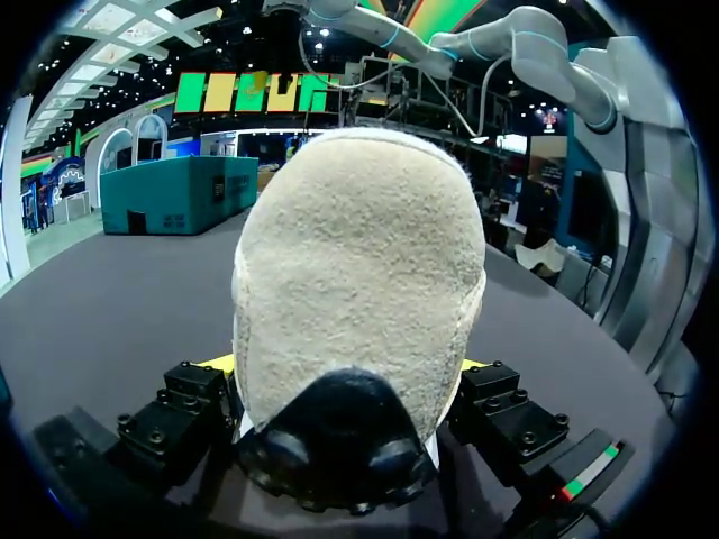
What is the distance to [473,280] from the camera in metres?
0.056

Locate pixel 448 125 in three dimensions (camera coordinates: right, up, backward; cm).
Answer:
(108.2, 159.9, -213.5)

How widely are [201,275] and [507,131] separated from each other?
9.892ft

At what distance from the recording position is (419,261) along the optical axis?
5.3 centimetres

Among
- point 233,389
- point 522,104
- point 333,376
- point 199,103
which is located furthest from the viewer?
point 199,103

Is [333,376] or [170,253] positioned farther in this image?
[170,253]

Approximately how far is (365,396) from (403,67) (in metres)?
2.559

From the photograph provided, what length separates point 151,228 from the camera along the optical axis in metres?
0.326

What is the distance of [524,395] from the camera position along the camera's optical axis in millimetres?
54

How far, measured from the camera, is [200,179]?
1.102 ft

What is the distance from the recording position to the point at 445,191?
2.06 inches

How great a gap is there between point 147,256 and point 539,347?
0.484m

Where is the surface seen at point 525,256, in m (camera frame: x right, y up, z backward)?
(1.565, 0.110, -1.727)

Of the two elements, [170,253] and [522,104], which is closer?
[170,253]

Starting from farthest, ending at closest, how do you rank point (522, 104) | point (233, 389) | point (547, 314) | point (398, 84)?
1. point (522, 104)
2. point (398, 84)
3. point (547, 314)
4. point (233, 389)

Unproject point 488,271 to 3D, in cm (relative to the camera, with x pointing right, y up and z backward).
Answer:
(21.0, -0.4, -32.3)

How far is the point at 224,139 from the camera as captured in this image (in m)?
4.027

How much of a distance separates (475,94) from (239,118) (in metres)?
4.419

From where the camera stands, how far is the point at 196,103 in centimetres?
329.4

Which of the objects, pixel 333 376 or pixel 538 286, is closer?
pixel 333 376

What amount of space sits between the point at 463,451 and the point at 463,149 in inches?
106.30

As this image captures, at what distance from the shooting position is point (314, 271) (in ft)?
0.175
